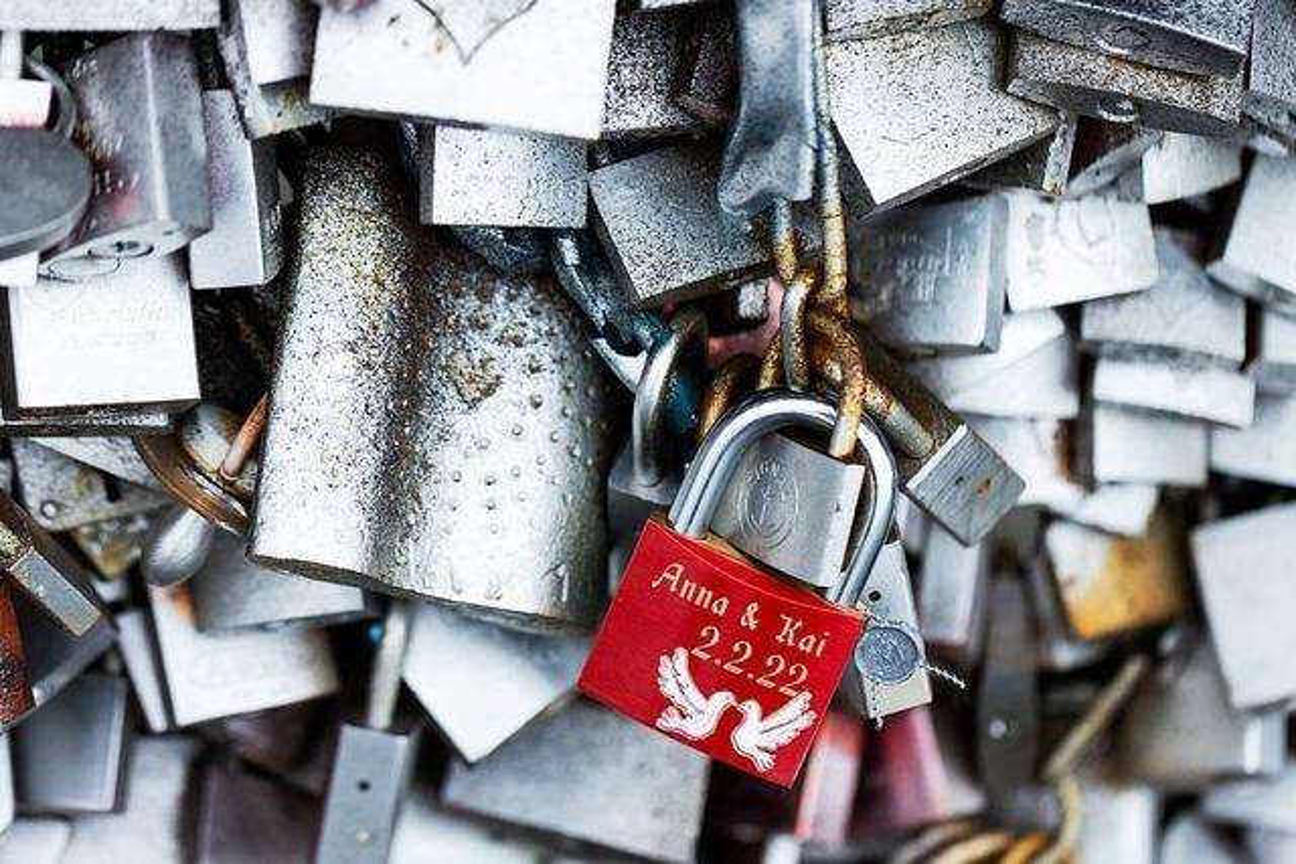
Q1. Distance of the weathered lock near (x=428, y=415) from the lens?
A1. Roughly 0.467 m.

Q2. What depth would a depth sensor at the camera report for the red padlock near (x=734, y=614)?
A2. Roughly 0.440 m.

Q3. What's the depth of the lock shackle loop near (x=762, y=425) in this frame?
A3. Roughly 0.439 m.

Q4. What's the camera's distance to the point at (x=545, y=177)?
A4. Roughly 0.449 m.

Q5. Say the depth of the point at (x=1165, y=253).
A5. Roughly 0.516 m.

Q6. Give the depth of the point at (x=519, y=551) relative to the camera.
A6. Roughly 0.469 m.

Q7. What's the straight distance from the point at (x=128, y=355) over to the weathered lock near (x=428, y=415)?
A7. Roughly 0.057 m.

